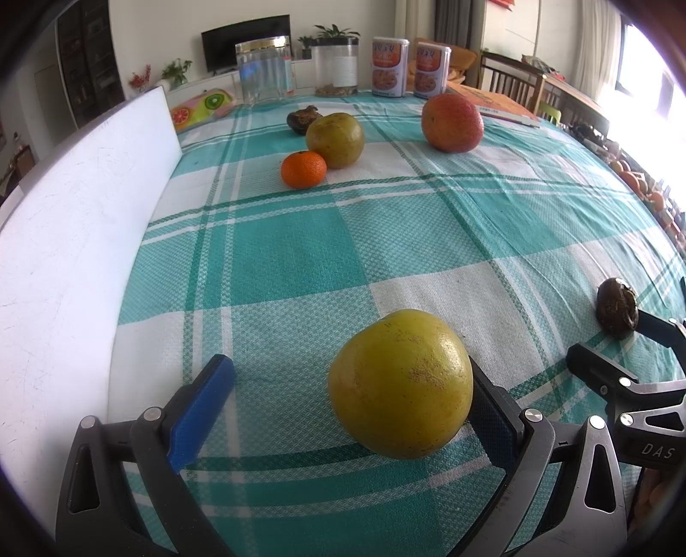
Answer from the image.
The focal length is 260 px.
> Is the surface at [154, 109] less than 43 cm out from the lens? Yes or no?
yes
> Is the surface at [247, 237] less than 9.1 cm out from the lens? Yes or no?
no
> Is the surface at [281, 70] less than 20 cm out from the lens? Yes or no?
no
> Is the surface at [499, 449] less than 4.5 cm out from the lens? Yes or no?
no
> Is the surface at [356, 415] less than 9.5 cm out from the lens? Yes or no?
yes
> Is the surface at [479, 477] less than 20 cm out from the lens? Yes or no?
yes
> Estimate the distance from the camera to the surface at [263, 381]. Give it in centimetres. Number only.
10.9
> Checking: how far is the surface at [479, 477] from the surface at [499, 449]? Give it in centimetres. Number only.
3.4
